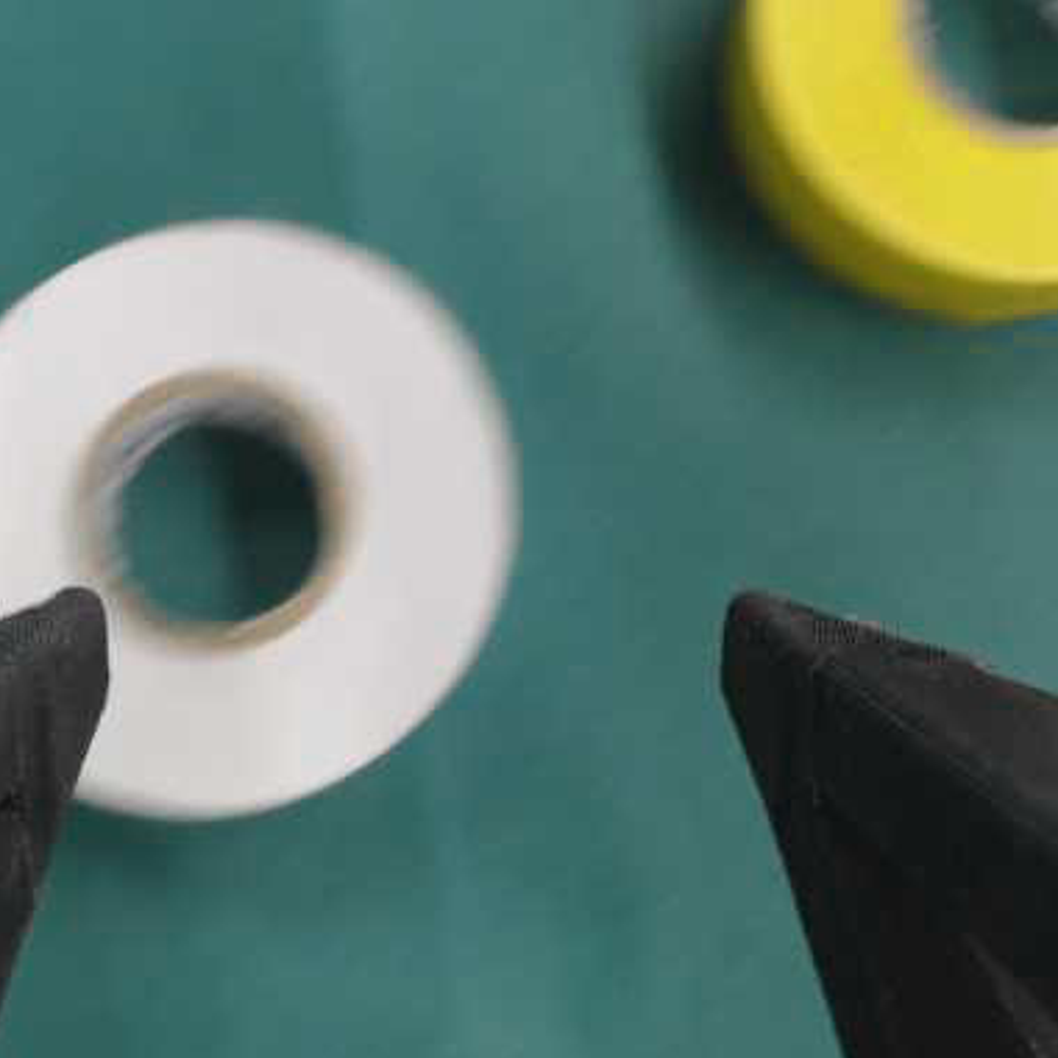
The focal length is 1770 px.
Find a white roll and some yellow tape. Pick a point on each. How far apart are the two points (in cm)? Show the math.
White roll: at (274, 327), depth ≈ 23.3 cm
Yellow tape: at (967, 215), depth ≈ 23.9 cm
Offset in the image plane ≈ 9.5 cm
Depth offset = 23.9 − 23.3 = 0.6 cm
Straight-line distance = √(offset in the image plane² + depth offset²) = √(9.5² + 0.6²) = 9.5 cm
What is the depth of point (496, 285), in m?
0.254
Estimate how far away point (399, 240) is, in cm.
25.4
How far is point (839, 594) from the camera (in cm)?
24.8
